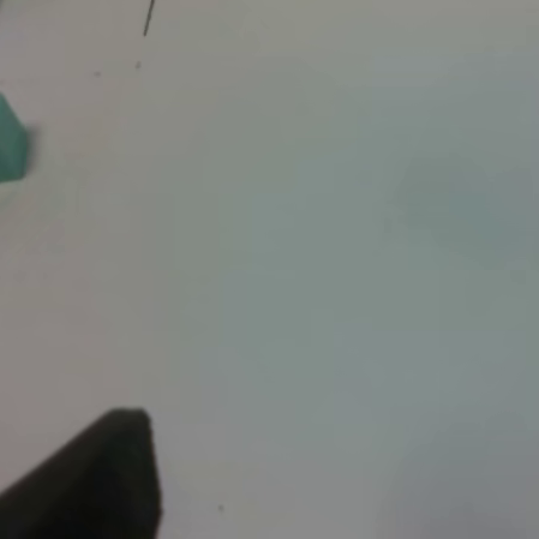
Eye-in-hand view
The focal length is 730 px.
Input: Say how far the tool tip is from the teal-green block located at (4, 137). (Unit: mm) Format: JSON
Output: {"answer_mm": 425}
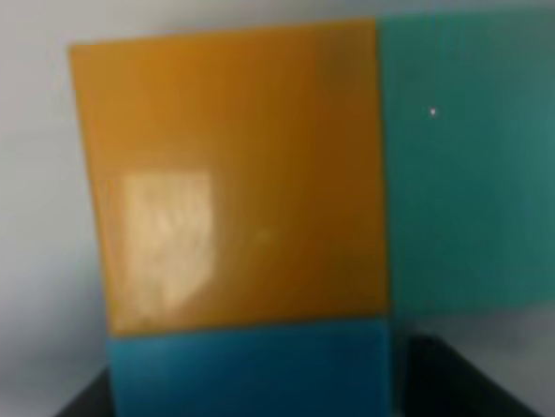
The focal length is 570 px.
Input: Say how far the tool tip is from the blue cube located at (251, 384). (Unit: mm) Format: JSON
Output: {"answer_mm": 28}
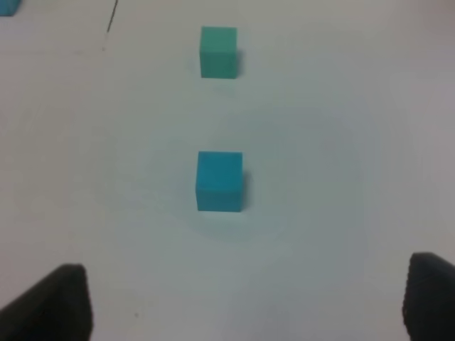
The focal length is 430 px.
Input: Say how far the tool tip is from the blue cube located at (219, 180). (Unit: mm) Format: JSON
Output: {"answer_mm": 255}
